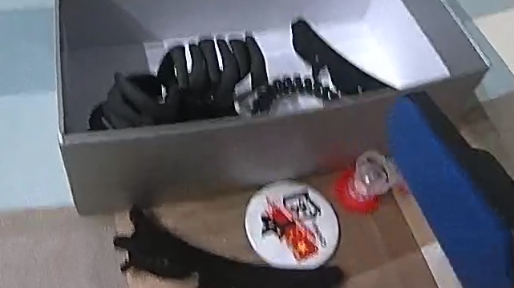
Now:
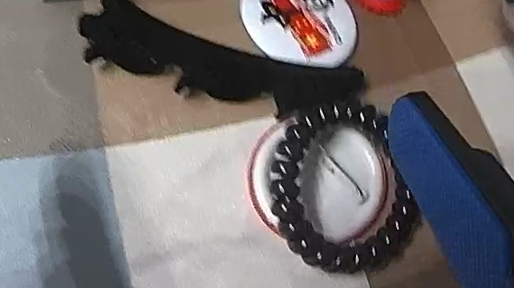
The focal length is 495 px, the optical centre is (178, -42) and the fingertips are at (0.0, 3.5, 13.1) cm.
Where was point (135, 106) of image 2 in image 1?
out of view
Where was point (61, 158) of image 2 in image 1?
out of view
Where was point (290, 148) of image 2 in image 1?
out of view
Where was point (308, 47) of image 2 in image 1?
[298, 253]
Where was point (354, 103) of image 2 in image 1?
out of view
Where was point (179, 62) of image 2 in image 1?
[196, 270]
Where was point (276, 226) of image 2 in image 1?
out of view
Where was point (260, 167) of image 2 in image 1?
out of view
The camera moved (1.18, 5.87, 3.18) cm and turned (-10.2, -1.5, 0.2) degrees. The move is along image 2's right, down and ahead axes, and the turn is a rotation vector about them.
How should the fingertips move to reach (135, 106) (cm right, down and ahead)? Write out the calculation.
In image 1: out of view, so can't triangulate
Depth ≈ 14.7 cm
Right of the camera = (x − centre x) × depth ÷ focal length = (135 − 178) × 14.7 ÷ 495 = -1.3 cm
Down from the camera = (y − centre y) × depth ÷ focal length = (106 − (-42)) × 14.7 ÷ 495 = 4.4 cm
Offset = (right, down, depth) − fingertips = (-1.3, 4.4, 14.7) − (0.0, 3.5, 13.1) = (-1.3, 0.9, 1.6) cm
If I closed now, would that point be between the fingertips? maybe
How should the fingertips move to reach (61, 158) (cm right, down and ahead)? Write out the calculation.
In image 1: out of view, so can't triangulate
Depth ≈ 13.4 cm
Right of the camera ≈ -3.4 cm
Down from the camera ≈ 5.9 cm
Offset = (right, down, depth) − fingertips = (-3.4, 5.9, 13.4) − (0.0, 3.5, 13.1) = (-3.4, 2.4, 0.3) cm
If I closed now, would that point be between the fingertips? no
